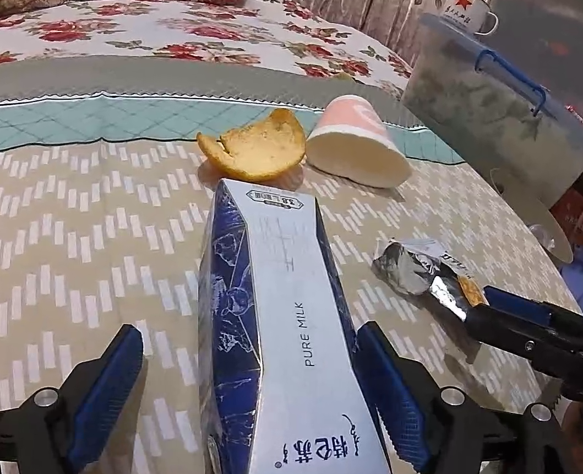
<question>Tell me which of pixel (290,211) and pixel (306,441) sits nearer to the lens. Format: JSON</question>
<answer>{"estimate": "pixel (306,441)"}</answer>
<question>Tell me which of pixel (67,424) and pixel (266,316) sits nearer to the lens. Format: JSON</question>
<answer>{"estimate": "pixel (67,424)"}</answer>
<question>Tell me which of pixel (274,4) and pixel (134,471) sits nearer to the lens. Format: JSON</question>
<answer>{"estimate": "pixel (134,471)"}</answer>
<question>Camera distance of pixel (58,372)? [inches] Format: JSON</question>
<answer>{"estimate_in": 4.0}</answer>
